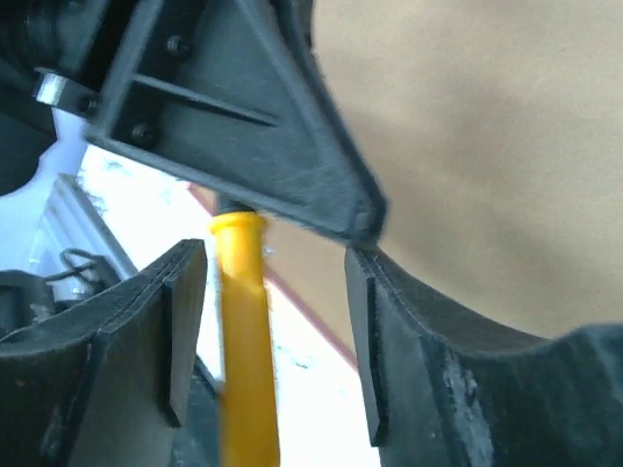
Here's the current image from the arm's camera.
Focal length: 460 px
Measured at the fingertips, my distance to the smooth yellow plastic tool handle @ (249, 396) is 4.6 cm.
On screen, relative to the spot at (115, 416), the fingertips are higher.
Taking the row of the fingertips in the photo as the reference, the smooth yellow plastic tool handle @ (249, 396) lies below it.
